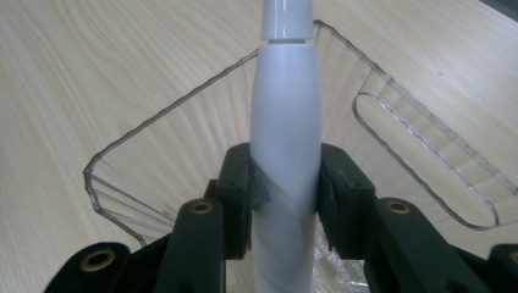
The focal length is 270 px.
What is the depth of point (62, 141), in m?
0.199
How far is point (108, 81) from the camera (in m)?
0.224
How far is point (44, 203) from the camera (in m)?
0.179
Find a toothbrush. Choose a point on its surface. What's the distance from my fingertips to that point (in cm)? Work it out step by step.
Where the fingertips would meet: at (279, 166), depth ≈ 11.2 cm
Toothbrush: at (285, 139), depth ≈ 8.4 cm
Ahead = object depth - fingertip depth = 8.4 - 11.2 = -2.8 cm
Right of the fingertips ≈ 0.0 cm
Down from the fingertips ≈ -1.1 cm
Straight-line distance = √(ahead² + right² + down²) = √((-2.8)² + 0.0² + (-1.1)²) = 3.0 cm
